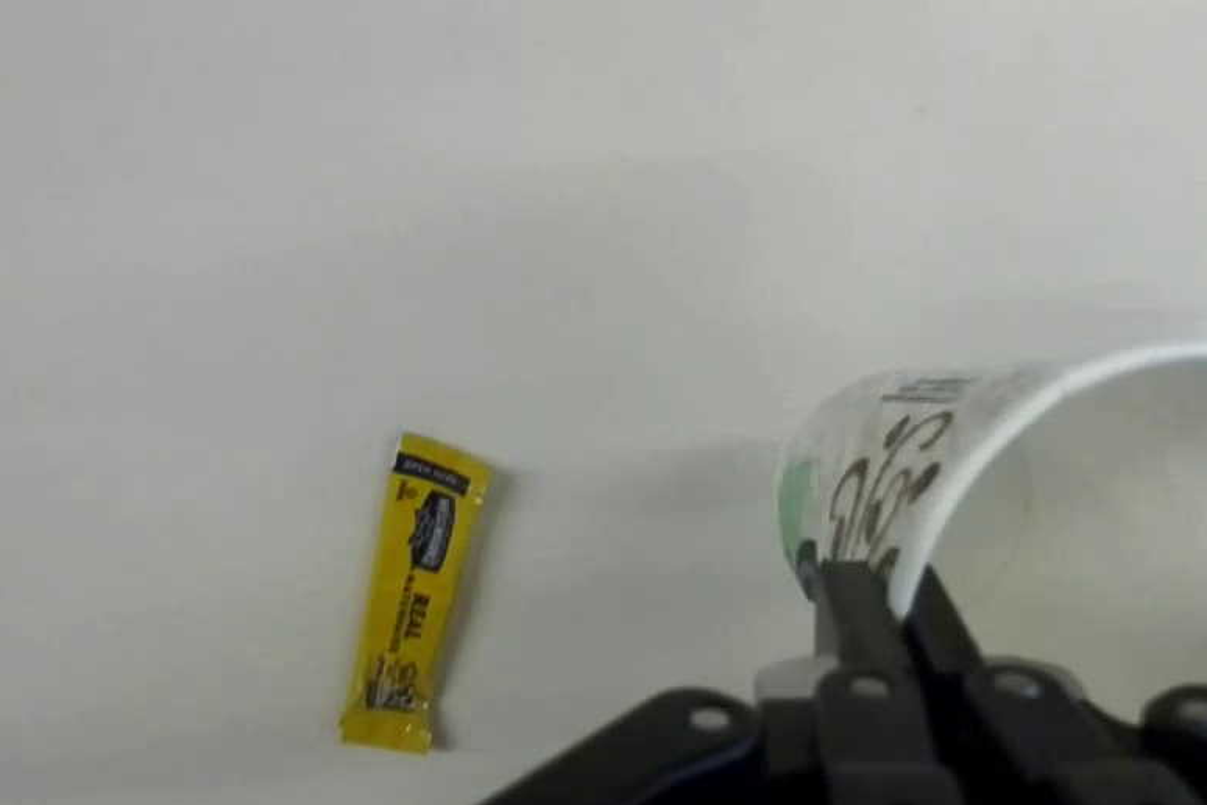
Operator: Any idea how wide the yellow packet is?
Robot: 2.7 centimetres.
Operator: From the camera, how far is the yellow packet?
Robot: 33.6 centimetres.
